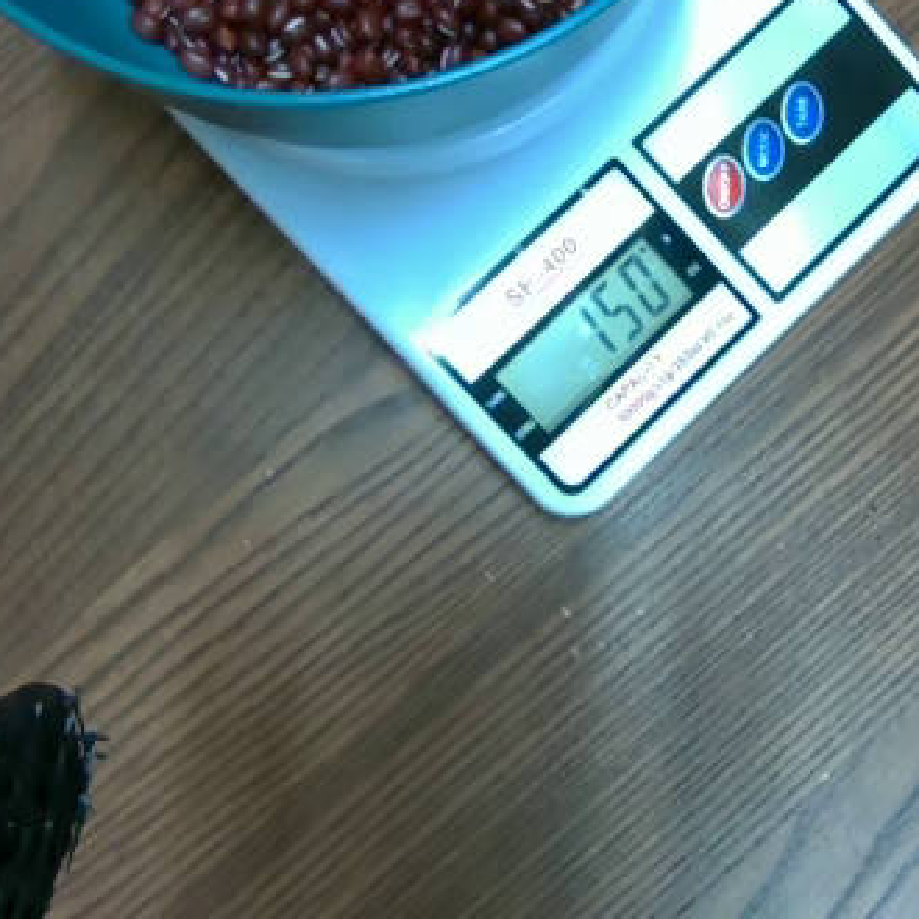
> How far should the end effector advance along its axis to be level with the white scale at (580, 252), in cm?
Approx. 15.2 cm.
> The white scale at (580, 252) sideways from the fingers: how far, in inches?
That's 0.6 in to the right.
